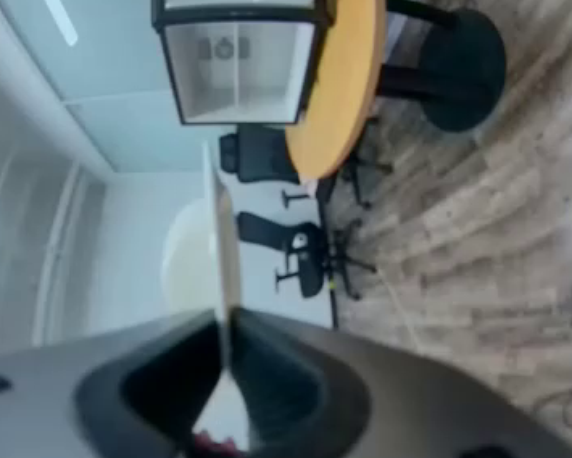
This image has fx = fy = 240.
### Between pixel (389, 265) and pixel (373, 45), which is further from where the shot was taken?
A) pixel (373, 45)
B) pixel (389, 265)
B

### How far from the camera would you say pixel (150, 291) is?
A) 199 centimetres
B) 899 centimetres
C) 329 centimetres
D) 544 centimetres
A

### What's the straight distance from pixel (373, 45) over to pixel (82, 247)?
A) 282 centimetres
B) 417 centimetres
A

